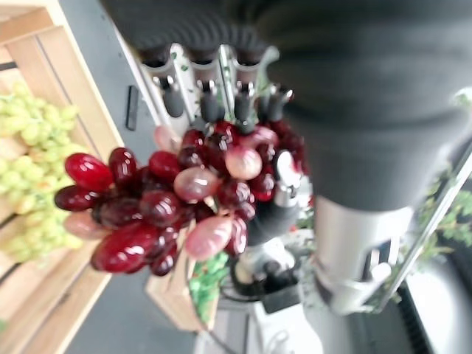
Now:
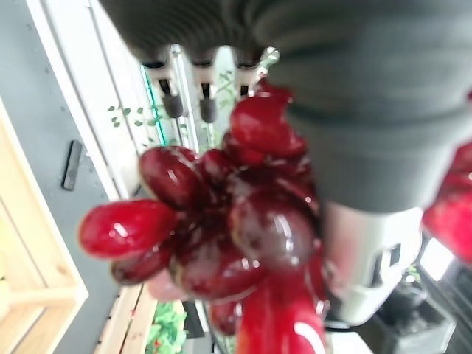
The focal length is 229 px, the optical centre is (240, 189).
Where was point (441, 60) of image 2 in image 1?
on the gripper
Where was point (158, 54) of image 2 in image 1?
on the gripper
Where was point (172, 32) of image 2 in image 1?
on the gripper
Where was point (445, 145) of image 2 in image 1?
on the gripper
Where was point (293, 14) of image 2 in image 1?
on the gripper
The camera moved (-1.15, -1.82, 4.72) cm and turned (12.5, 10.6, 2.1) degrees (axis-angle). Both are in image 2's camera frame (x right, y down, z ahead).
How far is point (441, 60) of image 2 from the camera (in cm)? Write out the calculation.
Match in image 1: it moves with the camera, so can't triangulate
Depth ≈ 4.3 cm
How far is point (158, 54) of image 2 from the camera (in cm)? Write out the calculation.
Match in image 1: it moves with the camera, so can't triangulate
Depth ≈ 9.4 cm
